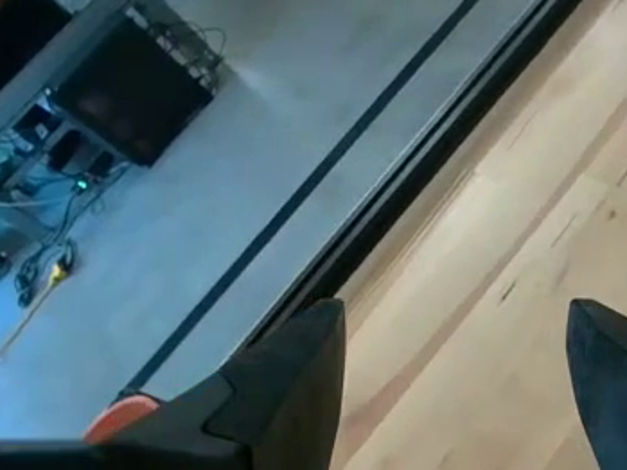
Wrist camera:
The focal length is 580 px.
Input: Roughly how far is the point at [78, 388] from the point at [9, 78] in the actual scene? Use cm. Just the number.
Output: 145.3
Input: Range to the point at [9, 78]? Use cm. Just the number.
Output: 278.3
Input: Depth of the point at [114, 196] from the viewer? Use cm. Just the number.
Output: 288.3
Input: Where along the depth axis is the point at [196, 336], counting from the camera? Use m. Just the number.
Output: 1.933
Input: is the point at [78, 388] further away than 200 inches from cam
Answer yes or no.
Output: No
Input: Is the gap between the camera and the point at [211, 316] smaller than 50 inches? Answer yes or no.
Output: No
